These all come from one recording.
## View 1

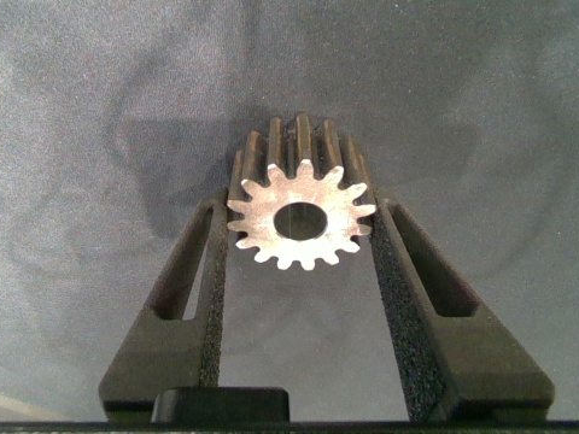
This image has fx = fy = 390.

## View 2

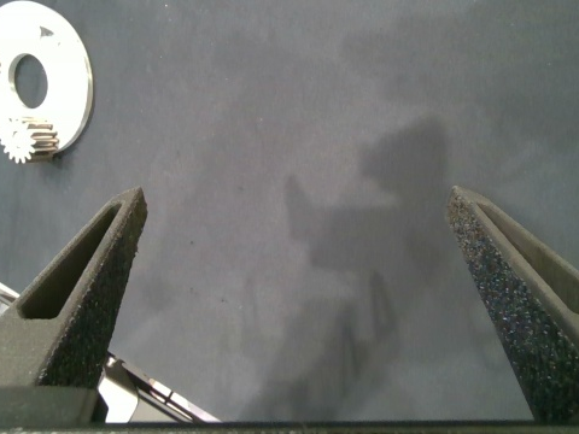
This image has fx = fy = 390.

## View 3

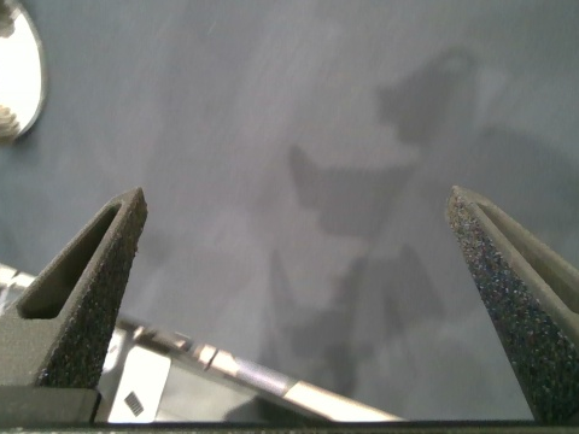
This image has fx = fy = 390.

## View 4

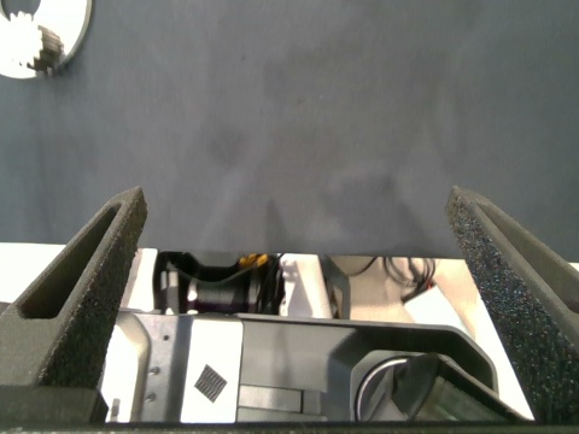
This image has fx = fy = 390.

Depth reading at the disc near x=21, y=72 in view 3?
32.5 cm
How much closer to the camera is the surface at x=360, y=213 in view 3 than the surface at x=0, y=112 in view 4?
6.3 cm
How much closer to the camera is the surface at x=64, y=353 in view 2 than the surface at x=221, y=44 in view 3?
20.6 cm
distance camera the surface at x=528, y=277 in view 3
9.0 cm
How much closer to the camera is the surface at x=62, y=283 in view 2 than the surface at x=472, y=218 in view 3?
3.1 cm
